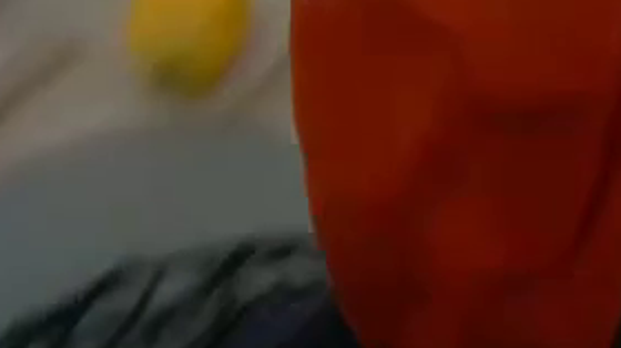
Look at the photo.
### Tell me how much more distant pixel x=63, y=107 is than pixel x=384, y=329. Give it in centimeters. Round it.
30 centimetres

### Depth to pixel x=189, y=202, please. Give it in centimeters. Round it.
37 centimetres

### Compute the norm of the vector from pixel x=384, y=329 to pixel x=189, y=202. Give it in centimeters. Round it.
30 centimetres

